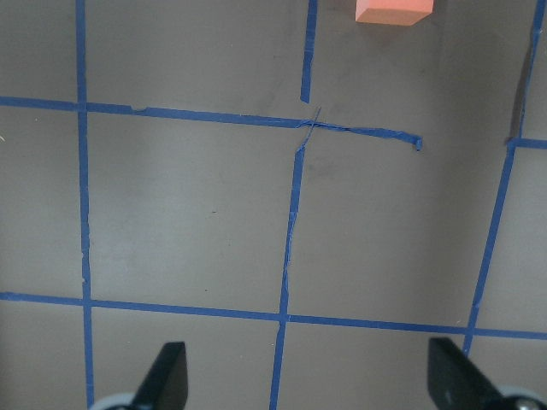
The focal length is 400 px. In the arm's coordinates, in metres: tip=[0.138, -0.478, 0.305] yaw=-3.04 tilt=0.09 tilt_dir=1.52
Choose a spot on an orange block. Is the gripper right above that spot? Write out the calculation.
Orange block: pixel (382, 12)
Where the gripper would land: (289, 208)
Error right in the picture ≈ 0.090 m
Error up in the picture ≈ 0.198 m
Picture right, in the arm's axes = (cos(yaw), sin(yaw)) = (cos(-3.04), sin(-3.04)) = (-0.995, -0.101)
Picture up, in the arm's axes = (-sin(yaw), cos(yaw)) = (0.101, -0.995)
Move = error right × picture right + error up × picture up = 0.090 × (-0.995, -0.101) + 0.198 × (0.101, -0.995) = (-0.070, -0.206) m
Goal = tip + move = (0.138, -0.478) + (-0.070, -0.206) = (0.068, -0.684) m
Length of the move = √((-0.070)² + (-0.206)²) = 0.218 m
Lined up (within 0.02 m)? 0.218 ≥ 0.02, so no
